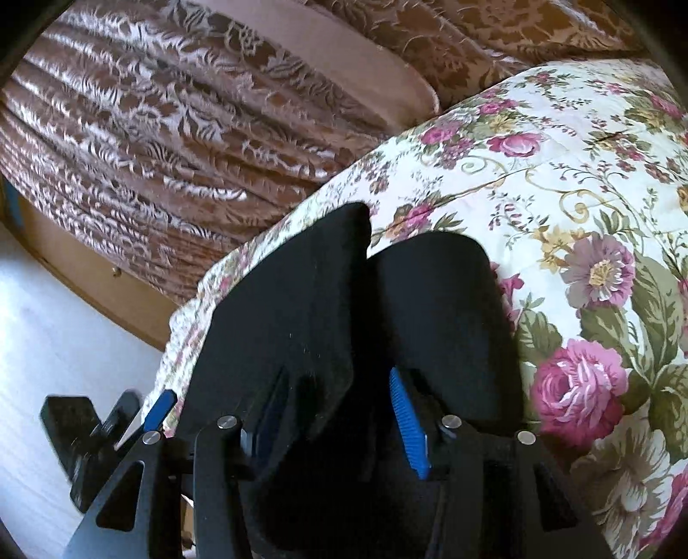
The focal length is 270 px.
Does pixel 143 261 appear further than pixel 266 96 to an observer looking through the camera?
Yes

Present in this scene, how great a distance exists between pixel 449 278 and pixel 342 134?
41.3 cm

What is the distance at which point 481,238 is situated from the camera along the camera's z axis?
177 mm

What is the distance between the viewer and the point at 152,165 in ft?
1.49

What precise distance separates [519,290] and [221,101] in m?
0.56

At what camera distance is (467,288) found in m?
0.12

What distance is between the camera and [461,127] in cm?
27.1

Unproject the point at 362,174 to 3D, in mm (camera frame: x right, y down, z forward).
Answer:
(39, -204, 398)

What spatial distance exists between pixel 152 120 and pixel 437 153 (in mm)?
565

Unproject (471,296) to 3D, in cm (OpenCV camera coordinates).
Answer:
(6.6, -0.2, 12.0)

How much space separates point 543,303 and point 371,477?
13.0 centimetres

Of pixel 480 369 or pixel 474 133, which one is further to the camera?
pixel 474 133

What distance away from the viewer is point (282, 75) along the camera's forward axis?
14.28 inches

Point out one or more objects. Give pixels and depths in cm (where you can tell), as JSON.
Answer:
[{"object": "brown patterned quilt", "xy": [172, 128], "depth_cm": 38.9}, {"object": "bedspread", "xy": [581, 194]}, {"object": "pale floor", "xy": [52, 335]}, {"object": "pants", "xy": [434, 302], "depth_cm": 12.5}]

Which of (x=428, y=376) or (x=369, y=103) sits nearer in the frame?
(x=428, y=376)

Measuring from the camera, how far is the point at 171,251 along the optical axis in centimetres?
72.3

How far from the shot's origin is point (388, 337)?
0.429ft

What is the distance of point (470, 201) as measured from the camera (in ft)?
0.67
